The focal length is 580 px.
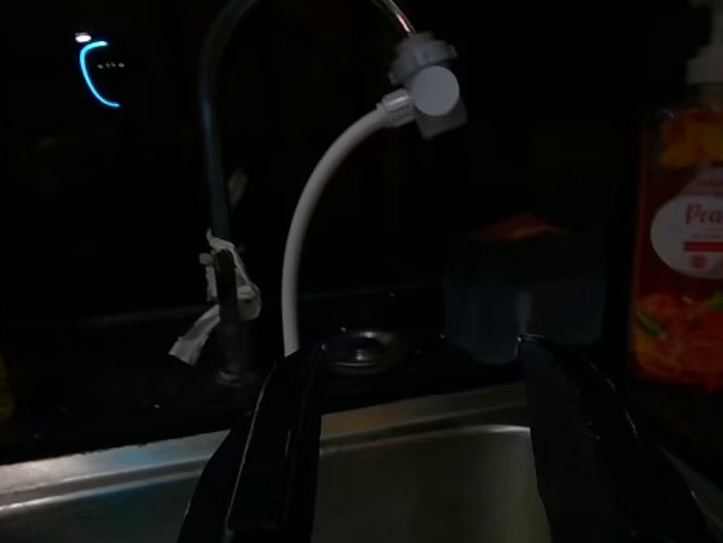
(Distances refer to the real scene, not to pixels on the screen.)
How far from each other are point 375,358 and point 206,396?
0.148m

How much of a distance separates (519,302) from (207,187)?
0.278m

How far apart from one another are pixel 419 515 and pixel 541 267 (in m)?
0.232

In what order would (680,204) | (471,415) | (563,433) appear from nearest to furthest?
(563,433), (680,204), (471,415)

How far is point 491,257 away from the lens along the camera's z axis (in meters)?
0.484

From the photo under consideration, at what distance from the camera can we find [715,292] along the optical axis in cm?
41.4

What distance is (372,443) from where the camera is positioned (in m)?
0.454

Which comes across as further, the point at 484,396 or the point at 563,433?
the point at 484,396

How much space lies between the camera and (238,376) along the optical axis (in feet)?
1.606

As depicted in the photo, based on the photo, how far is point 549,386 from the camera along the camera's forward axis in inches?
3.53

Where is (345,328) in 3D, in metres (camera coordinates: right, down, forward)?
(-0.015, 0.055, 0.561)

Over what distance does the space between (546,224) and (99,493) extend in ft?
1.381

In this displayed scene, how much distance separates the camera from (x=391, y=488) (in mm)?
462

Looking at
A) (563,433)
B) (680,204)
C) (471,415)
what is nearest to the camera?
(563,433)

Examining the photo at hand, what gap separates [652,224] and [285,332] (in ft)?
0.939

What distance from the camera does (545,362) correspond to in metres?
0.092

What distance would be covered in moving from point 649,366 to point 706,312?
6.0 centimetres

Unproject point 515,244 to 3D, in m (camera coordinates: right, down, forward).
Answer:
(0.130, -0.023, 0.481)

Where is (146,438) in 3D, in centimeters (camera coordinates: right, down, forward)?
(-16.5, 12.8, 44.4)

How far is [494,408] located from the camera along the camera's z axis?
480 mm

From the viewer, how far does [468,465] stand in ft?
1.529

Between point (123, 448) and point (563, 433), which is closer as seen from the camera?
point (563, 433)
